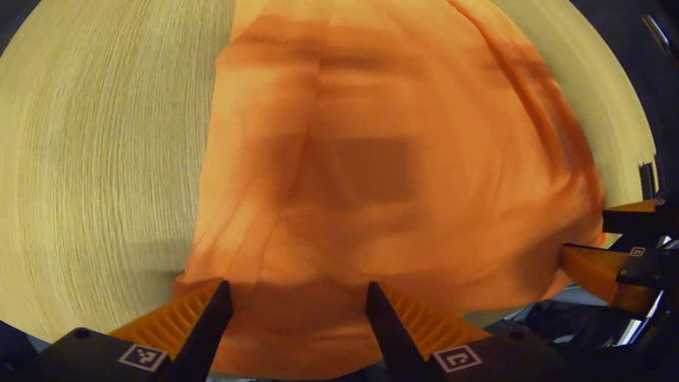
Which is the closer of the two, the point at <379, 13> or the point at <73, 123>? The point at <73, 123>
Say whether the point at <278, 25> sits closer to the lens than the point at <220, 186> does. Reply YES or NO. NO
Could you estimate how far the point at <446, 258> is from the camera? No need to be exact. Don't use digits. Six inches
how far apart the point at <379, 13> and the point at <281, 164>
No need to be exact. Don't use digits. Seven inches
